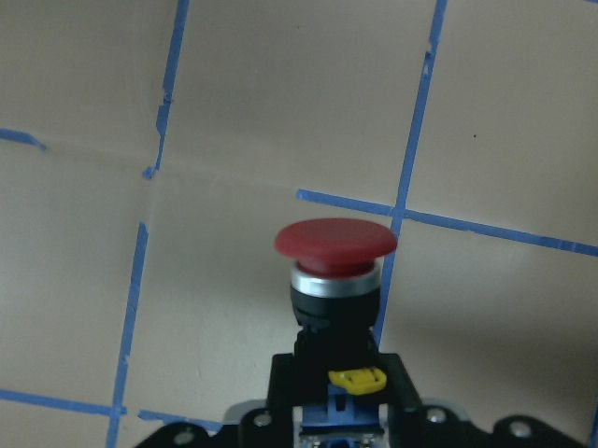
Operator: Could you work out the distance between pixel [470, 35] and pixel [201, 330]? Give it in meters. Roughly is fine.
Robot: 0.39 m
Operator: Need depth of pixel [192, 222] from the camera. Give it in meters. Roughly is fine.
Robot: 0.41 m
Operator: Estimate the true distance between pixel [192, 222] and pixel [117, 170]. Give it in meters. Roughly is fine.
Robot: 0.09 m
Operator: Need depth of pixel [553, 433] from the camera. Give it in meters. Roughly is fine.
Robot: 0.10 m
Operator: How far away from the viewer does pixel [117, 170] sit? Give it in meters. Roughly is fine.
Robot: 0.41 m
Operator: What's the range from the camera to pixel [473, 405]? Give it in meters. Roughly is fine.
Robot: 0.44 m
